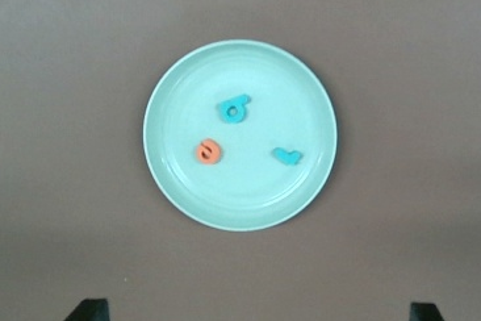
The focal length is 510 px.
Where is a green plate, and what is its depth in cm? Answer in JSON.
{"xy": [258, 186], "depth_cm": 55.1}
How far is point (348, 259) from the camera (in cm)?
56.8
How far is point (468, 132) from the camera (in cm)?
54.7
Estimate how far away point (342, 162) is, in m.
0.55
